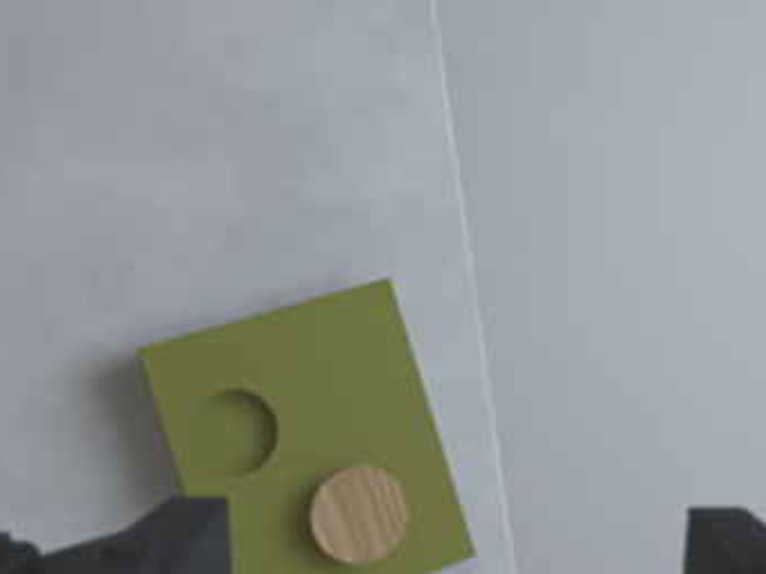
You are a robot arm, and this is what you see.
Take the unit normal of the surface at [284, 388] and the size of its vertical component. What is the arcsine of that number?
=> 90 degrees.
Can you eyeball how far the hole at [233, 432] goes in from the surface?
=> 0.7 cm.
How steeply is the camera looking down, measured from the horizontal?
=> 77 degrees.
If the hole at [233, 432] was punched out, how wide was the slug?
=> 4.0 cm.
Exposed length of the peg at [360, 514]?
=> 0.9 cm.
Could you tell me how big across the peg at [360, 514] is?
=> 4.6 cm.
